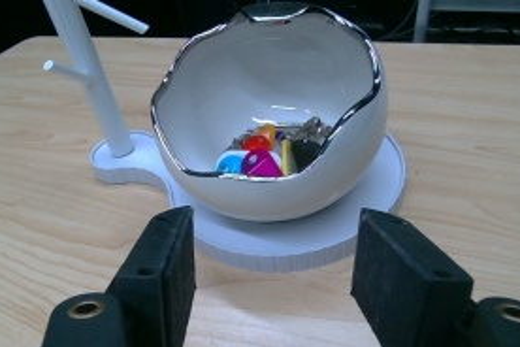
**Question:** Looking at this photo, what's the depth of the bowl?
a: 20.0 cm
b: 29.4 cm
**Answer:** b

**Question:** Tell me the width of the bowl in the real world.
a: 12.5 cm
b: 23.1 cm
**Answer:** a

